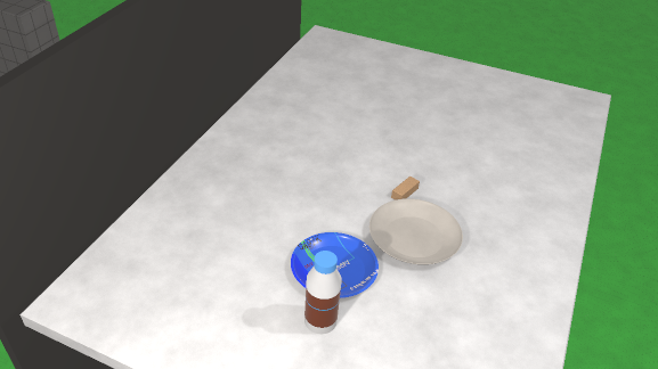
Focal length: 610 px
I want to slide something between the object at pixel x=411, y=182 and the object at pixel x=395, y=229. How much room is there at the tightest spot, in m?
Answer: approx. 0.008 m
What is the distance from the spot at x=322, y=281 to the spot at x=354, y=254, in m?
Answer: approx. 0.191 m
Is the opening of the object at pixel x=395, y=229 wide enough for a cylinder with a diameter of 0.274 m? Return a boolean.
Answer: false
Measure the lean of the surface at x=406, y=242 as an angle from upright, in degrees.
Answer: approx. 90°
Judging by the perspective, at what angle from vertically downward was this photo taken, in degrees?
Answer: approx. 50°
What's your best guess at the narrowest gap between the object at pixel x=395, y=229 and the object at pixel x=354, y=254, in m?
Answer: approx. 0.011 m
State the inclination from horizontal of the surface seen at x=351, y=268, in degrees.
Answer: approx. 0°
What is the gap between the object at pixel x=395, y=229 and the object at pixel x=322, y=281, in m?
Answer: approx. 0.136 m
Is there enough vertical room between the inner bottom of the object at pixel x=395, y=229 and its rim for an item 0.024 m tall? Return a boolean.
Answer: false
